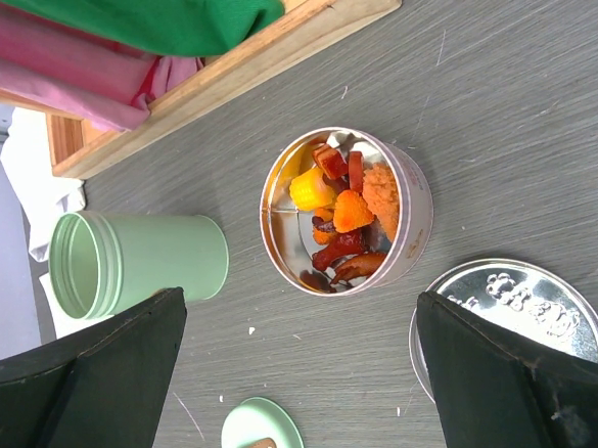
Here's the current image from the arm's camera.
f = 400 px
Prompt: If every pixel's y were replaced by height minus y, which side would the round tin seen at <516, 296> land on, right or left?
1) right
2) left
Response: 1

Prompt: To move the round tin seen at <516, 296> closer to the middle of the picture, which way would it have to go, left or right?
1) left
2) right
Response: 1

